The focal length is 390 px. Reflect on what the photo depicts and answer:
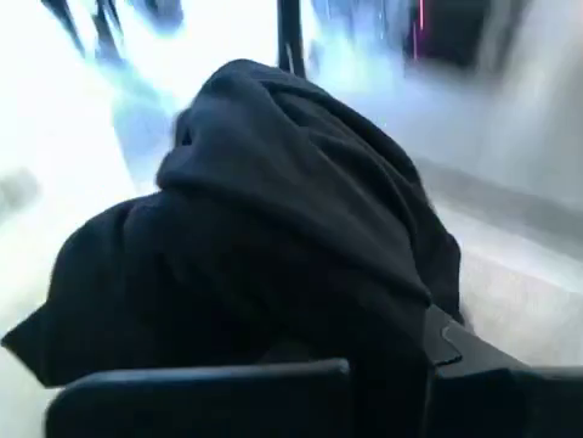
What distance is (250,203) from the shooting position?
8.5cm

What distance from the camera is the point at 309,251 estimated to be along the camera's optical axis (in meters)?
0.083

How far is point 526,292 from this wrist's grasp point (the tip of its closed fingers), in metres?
0.232

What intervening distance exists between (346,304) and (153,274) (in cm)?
4.8

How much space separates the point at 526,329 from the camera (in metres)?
0.286

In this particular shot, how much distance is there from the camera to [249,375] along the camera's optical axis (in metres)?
0.037

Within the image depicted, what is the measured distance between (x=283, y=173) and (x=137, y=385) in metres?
0.061

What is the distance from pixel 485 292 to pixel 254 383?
303 millimetres

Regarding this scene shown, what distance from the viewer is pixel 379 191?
104 millimetres

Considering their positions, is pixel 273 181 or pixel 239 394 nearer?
pixel 239 394

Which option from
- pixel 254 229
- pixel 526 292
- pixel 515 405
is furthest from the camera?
pixel 526 292

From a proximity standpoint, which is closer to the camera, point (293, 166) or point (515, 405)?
point (515, 405)

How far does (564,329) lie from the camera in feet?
0.880

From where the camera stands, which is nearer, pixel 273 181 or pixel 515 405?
pixel 515 405

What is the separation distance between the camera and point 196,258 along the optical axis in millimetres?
90

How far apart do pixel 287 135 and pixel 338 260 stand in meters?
0.035

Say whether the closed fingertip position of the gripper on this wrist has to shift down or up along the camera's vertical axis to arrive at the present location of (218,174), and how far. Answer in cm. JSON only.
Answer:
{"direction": "up", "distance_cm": 2.9}

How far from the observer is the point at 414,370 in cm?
6.4

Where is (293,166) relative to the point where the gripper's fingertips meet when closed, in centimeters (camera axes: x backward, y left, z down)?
(1.4, 2.2, -3.1)

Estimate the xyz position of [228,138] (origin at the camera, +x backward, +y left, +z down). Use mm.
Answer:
(-95, 14, -19)

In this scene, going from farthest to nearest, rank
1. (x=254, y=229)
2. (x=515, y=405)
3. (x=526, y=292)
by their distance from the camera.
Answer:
(x=526, y=292)
(x=254, y=229)
(x=515, y=405)

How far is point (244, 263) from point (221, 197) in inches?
0.59

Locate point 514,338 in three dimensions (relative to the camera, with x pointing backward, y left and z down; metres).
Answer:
(-0.294, -0.178, 0.096)

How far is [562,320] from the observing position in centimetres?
26.7

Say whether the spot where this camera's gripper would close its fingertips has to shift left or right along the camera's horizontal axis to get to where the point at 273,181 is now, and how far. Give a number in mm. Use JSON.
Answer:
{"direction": "left", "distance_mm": 27}

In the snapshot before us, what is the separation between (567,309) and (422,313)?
0.262 meters

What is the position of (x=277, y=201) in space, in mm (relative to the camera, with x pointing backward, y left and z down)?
(-86, 3, -4)
